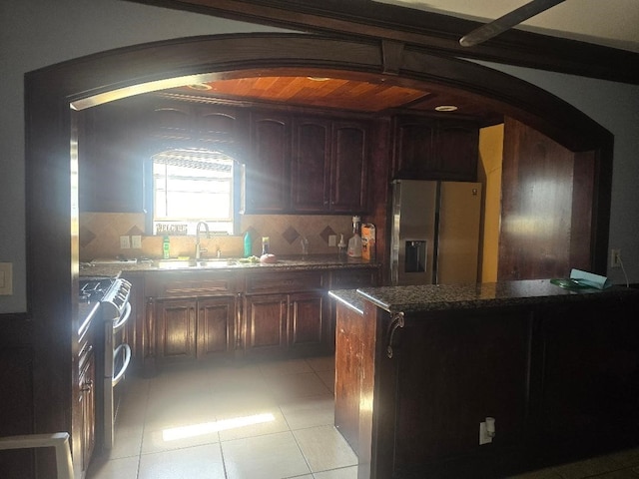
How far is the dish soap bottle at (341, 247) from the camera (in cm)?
463.3
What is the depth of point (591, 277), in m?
2.395
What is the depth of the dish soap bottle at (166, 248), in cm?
394.5
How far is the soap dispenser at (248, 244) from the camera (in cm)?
419.9
